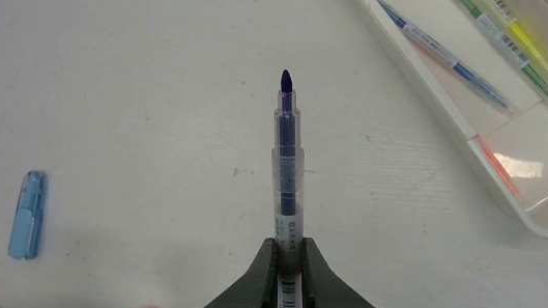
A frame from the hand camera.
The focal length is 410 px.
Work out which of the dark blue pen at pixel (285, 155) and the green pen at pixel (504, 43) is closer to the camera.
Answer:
The dark blue pen sits closer.
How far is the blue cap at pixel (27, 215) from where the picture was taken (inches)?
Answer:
Maybe 15.0 in.
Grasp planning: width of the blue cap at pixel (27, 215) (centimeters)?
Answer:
Looks like 2.6 cm.
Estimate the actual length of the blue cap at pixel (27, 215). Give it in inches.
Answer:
It comes to about 3.3 in.
